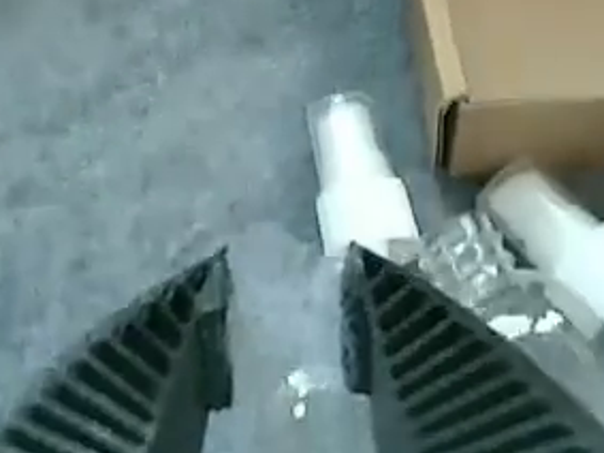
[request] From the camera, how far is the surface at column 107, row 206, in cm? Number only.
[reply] 24.7
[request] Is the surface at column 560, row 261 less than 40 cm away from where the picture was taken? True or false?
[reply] True.
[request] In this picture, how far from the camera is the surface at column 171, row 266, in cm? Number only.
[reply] 24.1
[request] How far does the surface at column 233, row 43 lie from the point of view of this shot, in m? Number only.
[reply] 0.262
